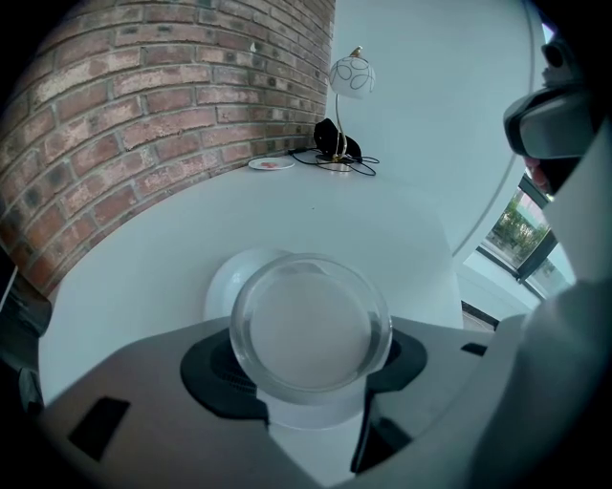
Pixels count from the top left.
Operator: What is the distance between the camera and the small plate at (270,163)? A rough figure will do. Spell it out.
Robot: Forty-three centimetres
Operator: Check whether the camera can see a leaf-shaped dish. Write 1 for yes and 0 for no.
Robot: 0
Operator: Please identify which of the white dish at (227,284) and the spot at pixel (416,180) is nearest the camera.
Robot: The white dish at (227,284)
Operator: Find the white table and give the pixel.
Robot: (403,239)
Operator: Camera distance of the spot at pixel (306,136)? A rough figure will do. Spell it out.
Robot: Sixty-three centimetres
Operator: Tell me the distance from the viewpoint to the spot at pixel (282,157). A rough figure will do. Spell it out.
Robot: Fifty-six centimetres
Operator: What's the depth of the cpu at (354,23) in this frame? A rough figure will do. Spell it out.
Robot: Not in the image
